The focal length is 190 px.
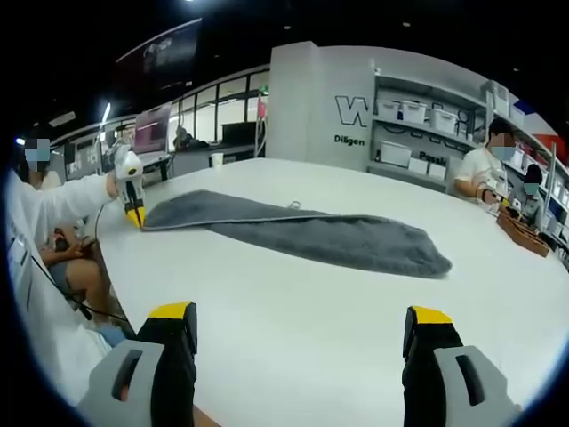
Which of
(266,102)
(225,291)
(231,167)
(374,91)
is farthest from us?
(266,102)

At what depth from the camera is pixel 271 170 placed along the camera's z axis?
0.944 metres

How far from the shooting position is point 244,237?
13.81 inches

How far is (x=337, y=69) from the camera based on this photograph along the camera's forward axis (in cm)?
214.3

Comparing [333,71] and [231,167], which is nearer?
[231,167]

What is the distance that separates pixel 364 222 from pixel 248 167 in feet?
2.594

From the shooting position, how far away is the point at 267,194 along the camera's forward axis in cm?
59.6

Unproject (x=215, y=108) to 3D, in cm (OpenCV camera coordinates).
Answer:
(-208.5, -296.5, 399.2)

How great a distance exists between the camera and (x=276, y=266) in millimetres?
290

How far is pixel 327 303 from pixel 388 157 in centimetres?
235.3

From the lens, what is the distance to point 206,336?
0.545 ft

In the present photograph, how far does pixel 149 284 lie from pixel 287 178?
67.4cm

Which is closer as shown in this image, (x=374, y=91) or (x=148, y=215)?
(x=148, y=215)

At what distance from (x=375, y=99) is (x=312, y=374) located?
2917 mm

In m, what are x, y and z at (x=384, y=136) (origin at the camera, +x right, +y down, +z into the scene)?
(1.292, -1.224, 2.294)

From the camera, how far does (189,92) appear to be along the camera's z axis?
3.904 meters

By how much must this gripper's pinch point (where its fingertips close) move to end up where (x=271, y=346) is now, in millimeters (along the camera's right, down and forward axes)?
(-36, 78, 40)

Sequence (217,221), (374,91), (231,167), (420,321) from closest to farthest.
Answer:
(420,321), (217,221), (231,167), (374,91)

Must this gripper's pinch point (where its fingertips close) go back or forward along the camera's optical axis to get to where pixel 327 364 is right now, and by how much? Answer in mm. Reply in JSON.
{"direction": "forward", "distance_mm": 22}

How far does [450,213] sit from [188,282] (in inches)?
33.68

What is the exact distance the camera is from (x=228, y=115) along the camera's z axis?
391.5 cm

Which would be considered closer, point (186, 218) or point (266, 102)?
point (186, 218)

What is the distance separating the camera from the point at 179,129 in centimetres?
272.5

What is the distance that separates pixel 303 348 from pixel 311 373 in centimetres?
3.2

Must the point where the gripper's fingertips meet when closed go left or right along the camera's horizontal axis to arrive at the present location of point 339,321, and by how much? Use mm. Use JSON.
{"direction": "right", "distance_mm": 42}

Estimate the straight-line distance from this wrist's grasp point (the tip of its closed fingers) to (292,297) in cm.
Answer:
11.7

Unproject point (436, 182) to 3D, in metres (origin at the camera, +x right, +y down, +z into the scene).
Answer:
(1.705, -0.465, 1.752)
